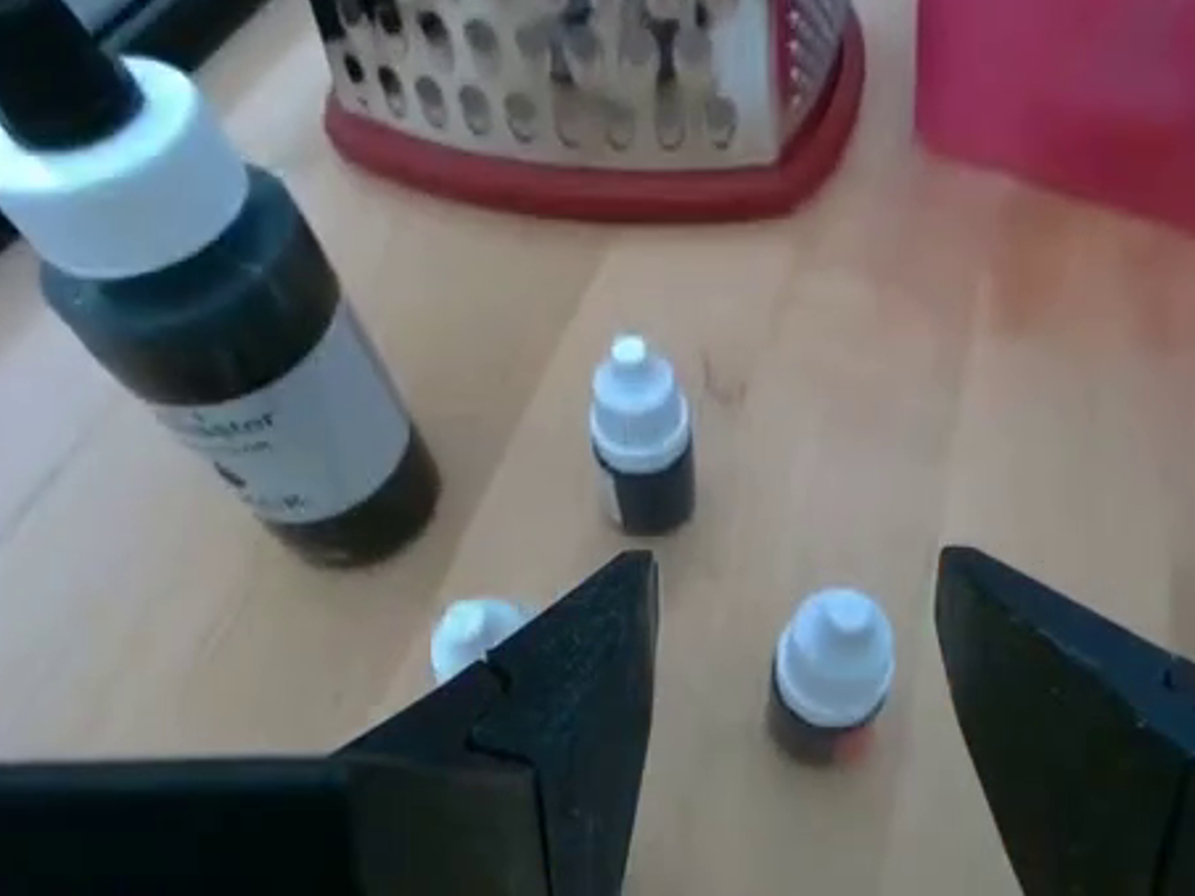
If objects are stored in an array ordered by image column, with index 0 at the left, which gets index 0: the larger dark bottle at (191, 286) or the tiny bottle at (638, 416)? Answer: the larger dark bottle
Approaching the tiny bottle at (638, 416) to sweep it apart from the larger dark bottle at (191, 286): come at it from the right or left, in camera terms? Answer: left
